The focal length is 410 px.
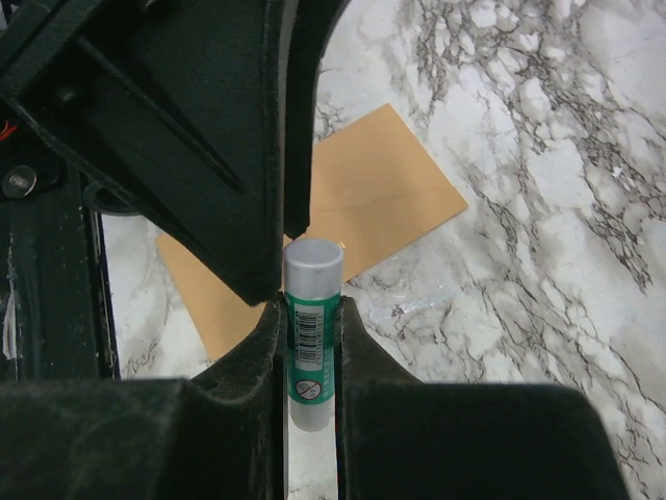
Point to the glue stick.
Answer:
(310,324)

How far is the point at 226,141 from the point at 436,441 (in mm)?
93

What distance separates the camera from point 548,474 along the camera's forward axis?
0.029 metres

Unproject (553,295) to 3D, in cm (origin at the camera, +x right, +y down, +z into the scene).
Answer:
(15.2, 3.0, 28.5)

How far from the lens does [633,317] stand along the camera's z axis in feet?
0.906

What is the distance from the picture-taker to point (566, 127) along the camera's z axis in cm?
31.7

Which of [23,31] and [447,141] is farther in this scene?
[447,141]

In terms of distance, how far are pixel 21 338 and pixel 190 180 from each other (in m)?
0.300

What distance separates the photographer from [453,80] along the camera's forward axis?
33.8cm

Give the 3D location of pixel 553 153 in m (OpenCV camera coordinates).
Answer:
(0.168, -0.077, 0.313)

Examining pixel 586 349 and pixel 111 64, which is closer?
pixel 111 64

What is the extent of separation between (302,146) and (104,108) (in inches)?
3.61

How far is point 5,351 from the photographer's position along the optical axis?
30.5 centimetres

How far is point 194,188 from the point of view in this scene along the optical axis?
0.361 feet

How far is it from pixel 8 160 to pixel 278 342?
38.0 cm

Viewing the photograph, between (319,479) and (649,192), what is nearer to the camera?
(319,479)

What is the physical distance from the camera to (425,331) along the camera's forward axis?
0.941 feet

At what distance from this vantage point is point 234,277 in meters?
0.121
